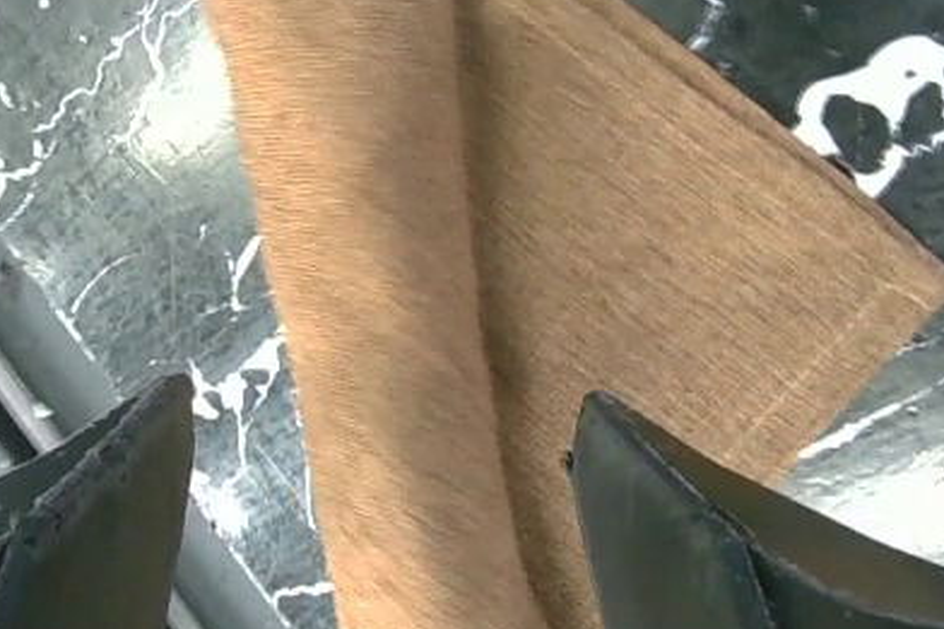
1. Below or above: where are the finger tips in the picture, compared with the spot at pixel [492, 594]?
Above
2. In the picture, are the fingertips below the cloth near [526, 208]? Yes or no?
Yes
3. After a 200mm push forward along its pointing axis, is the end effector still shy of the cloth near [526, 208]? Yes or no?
No
